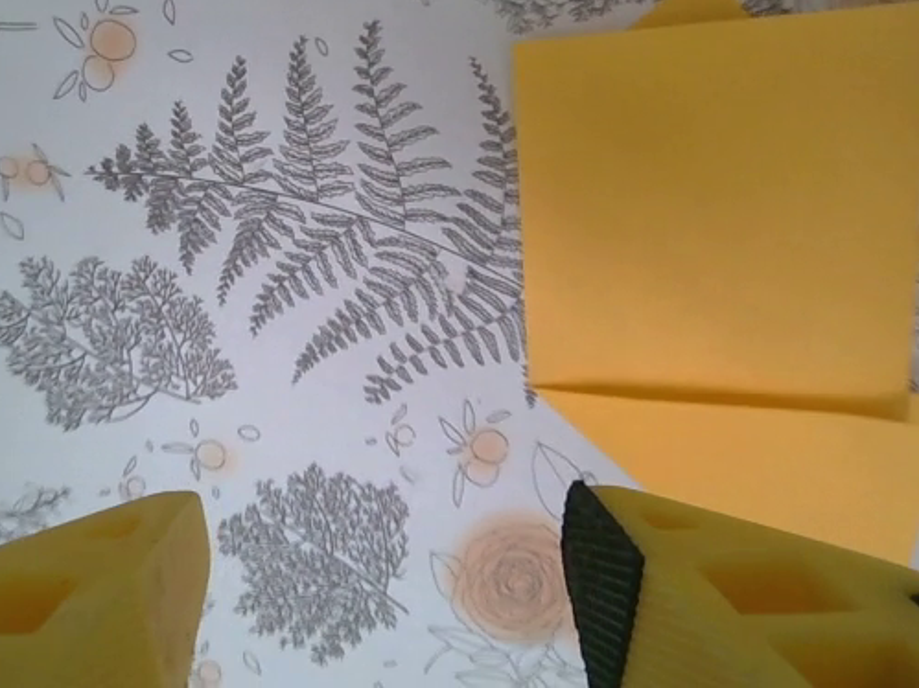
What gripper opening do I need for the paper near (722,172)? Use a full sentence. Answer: Width-wise, the paper near (722,172) comes in at 3.8 inches.
